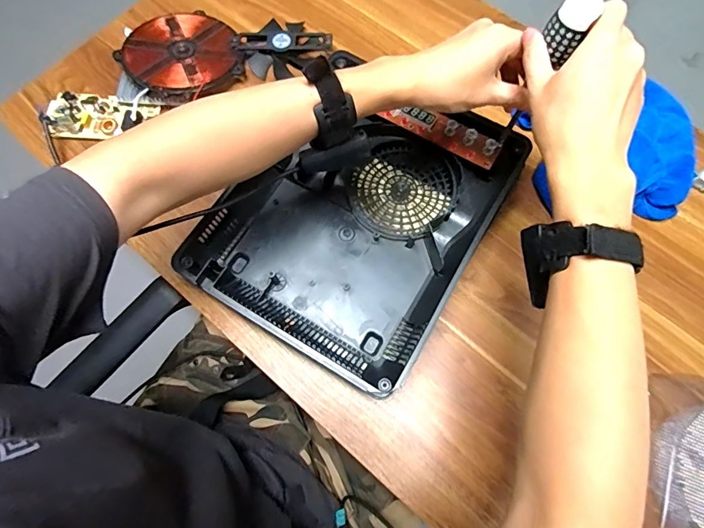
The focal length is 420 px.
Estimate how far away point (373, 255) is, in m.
0.47
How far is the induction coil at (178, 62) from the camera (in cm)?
58.8
